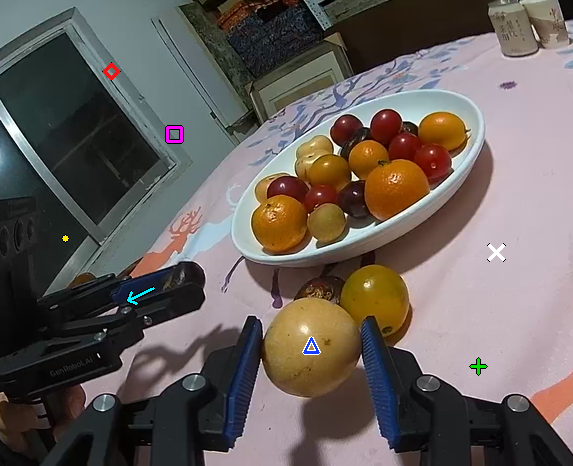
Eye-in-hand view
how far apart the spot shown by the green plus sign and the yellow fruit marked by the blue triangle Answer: 8.0cm.
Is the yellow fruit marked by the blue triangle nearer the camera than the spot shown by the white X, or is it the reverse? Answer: The yellow fruit marked by the blue triangle.
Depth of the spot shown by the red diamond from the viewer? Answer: 122.9cm.
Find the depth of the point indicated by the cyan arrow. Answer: 19.7cm.
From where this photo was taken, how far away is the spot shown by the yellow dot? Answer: 113.7cm.
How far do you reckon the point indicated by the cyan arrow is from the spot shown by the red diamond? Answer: 156.2cm.
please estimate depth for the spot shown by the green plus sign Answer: 11.0cm.
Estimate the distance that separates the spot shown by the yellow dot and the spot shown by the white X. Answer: 149.4cm.
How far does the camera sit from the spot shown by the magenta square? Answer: 145.9cm.
